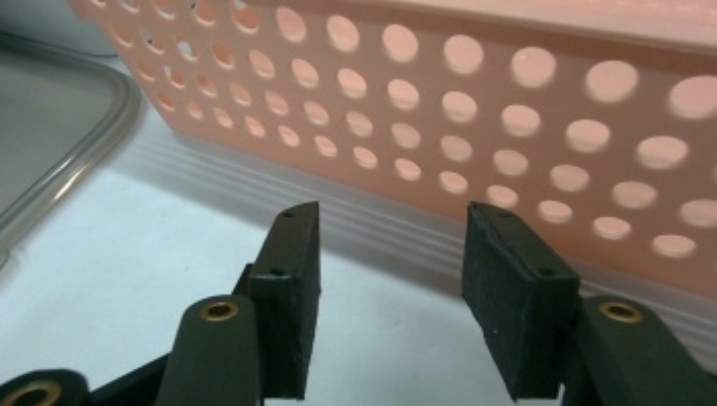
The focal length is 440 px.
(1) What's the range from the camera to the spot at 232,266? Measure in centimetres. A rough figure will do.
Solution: 15cm.
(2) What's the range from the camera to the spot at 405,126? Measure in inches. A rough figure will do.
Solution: 5in.
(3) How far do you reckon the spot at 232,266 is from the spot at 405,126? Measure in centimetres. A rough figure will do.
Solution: 8cm.
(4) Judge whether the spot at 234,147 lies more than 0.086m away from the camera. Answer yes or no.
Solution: Yes.
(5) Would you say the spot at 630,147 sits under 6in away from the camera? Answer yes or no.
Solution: Yes.
